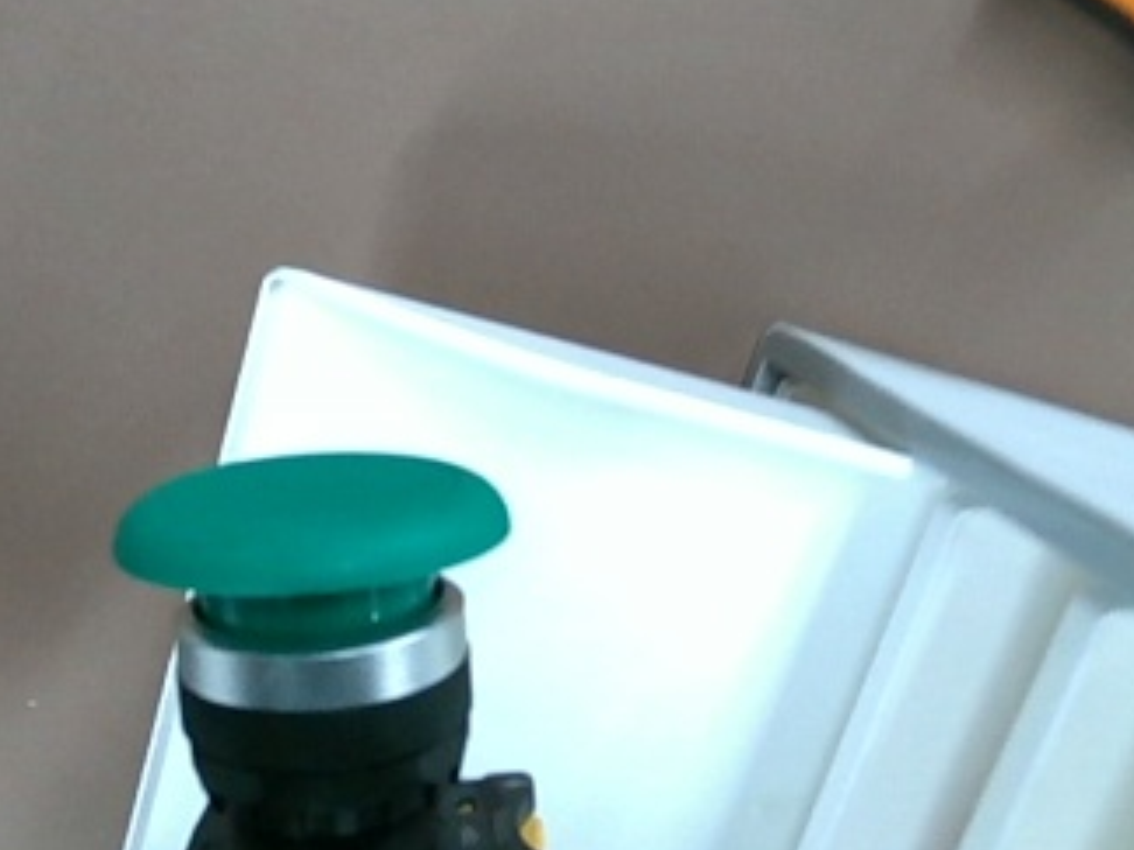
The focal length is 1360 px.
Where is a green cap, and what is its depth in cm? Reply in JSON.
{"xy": [316, 519], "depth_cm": 13.2}
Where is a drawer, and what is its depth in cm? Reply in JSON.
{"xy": [677, 648], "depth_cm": 41.4}
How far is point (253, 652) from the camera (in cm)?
12.6
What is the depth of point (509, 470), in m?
0.397
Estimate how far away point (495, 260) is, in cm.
45.7
